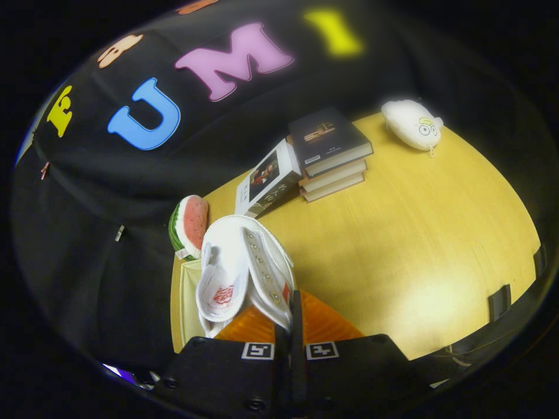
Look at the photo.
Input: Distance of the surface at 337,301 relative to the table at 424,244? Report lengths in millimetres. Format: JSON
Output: {"result_mm": 216}
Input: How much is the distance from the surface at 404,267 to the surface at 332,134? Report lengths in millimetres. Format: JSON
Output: {"result_mm": 383}
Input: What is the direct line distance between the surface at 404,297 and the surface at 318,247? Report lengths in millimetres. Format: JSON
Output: {"result_mm": 225}
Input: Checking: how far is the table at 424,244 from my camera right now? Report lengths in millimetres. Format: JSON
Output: {"result_mm": 283}
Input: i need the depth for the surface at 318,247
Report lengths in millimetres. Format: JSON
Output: {"result_mm": 413}
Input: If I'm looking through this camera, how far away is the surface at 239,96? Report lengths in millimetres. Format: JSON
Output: {"result_mm": 566}
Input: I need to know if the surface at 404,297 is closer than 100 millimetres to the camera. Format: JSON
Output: {"result": false}
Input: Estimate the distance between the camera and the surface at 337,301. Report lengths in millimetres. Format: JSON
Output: {"result_mm": 325}
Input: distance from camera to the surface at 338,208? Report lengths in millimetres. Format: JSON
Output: {"result_mm": 442}
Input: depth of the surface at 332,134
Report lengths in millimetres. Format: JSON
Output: {"result_mm": 430}
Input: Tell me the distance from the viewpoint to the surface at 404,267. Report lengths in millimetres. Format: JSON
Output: {"result_mm": 285}
